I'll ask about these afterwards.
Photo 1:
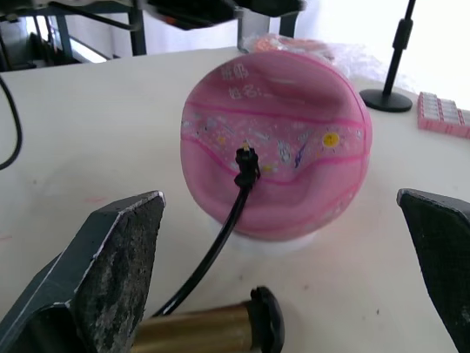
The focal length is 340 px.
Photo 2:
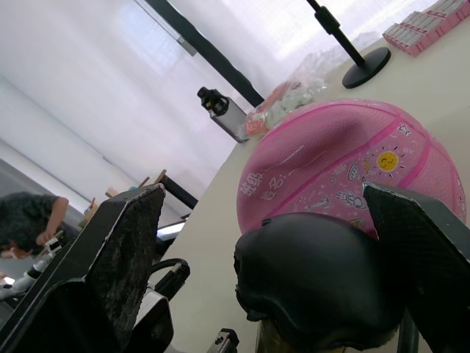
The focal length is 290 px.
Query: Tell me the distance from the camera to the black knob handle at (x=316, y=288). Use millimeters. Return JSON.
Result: {"answer_mm": 68}
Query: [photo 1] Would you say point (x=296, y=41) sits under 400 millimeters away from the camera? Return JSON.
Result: {"answer": false}
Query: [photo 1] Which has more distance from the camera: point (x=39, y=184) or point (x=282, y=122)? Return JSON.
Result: {"answer": "point (x=39, y=184)"}
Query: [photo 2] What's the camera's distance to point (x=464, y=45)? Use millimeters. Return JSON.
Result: {"answer_mm": 377}
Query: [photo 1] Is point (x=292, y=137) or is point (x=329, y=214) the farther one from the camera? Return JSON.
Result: {"answer": "point (x=292, y=137)"}
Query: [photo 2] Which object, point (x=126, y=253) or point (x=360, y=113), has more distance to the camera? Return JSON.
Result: {"answer": "point (x=360, y=113)"}
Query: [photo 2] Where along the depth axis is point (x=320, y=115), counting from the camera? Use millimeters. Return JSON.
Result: {"answer_mm": 206}
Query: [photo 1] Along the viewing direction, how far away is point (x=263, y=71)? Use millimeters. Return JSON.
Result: {"answer_mm": 297}
